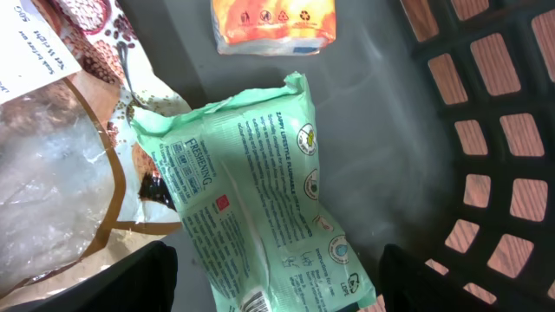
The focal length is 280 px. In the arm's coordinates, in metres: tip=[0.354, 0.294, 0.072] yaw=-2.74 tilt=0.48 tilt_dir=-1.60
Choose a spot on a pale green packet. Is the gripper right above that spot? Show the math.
Pale green packet: pixel (231, 151)
Where the gripper would land: (254, 218)
Offset right in the picture ≈ -0.013 m
Offset up in the picture ≈ 0.035 m
Picture right, in the arm's axes = (cos(yaw), sin(yaw)) = (cos(-2.74), sin(-2.74)) = (-0.920, -0.391)
Picture up, in the arm's axes = (-sin(yaw), cos(yaw)) = (0.391, -0.920)
Move = offset right × picture right + offset up × picture up = -0.013 × (-0.920, -0.391) + 0.035 × (0.391, -0.920) = (0.026, -0.027) m
Target = tip + move = (0.354, 0.294) + (0.026, -0.027) = (0.380, 0.267) m
Length of the move = √(0.026² + (-0.027)²) = 0.037 m
Lined up (within 0.02 m)? 0.037 ≥ 0.02, so no
